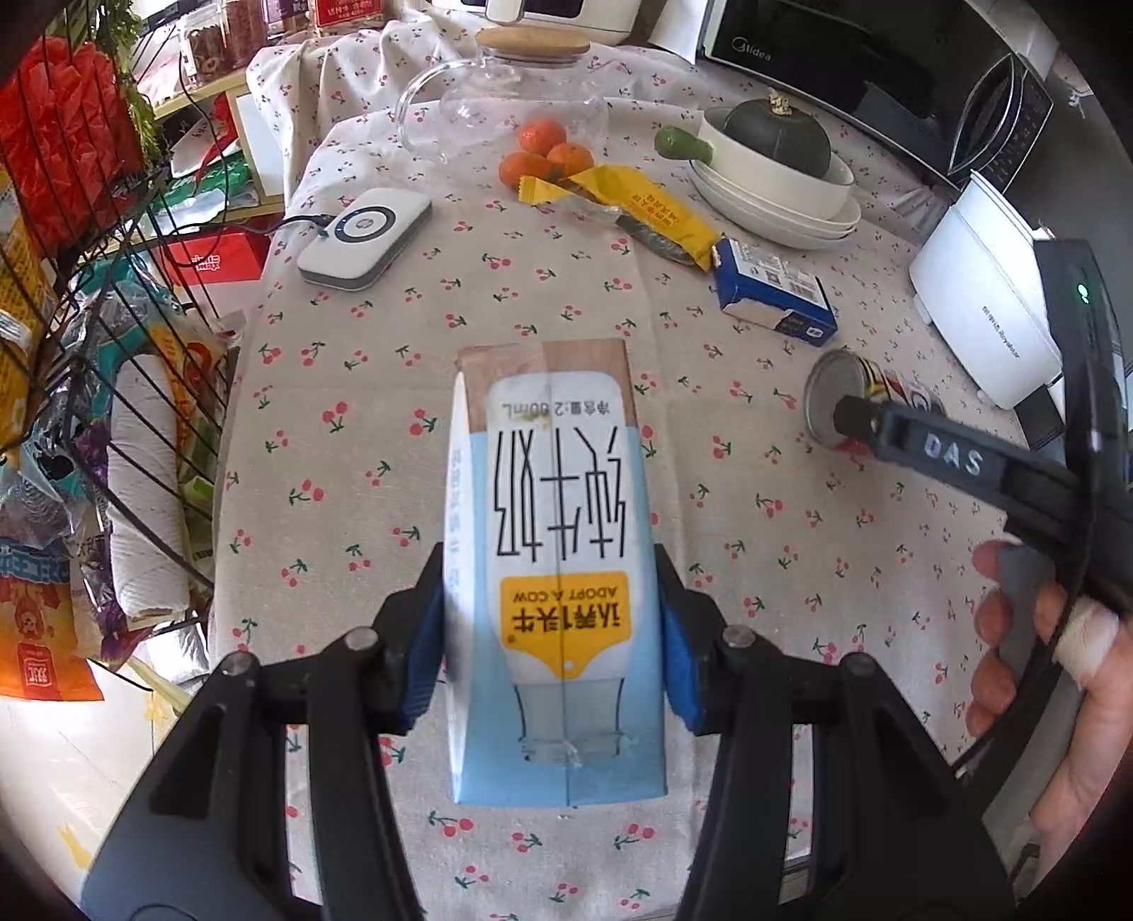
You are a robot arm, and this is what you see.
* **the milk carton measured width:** 5 cm.
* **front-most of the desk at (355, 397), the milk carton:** The milk carton.
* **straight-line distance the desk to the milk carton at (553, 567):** 16 cm.
